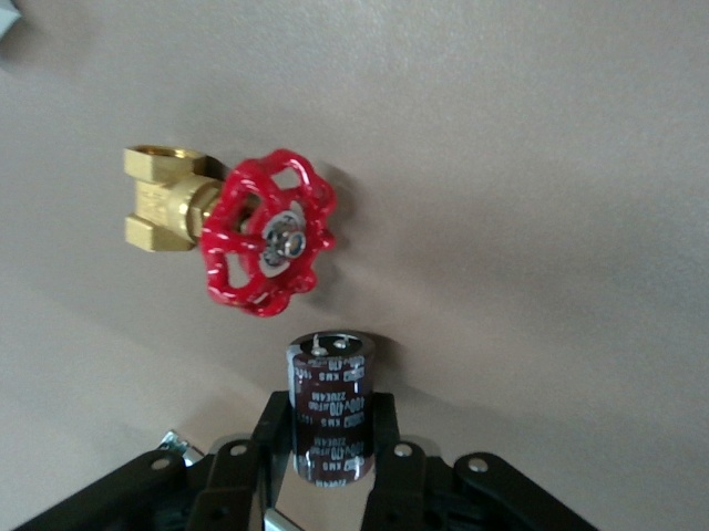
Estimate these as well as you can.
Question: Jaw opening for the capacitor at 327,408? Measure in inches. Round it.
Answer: About 1 inch.

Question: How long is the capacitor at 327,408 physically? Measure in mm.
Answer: About 52 millimetres, I think.

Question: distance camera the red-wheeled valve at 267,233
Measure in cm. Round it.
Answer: 12 centimetres.

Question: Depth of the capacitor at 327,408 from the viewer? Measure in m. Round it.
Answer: Maybe 0.14 metres.

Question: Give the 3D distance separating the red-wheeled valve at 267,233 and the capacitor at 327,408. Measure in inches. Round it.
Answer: Just about 2 inches.

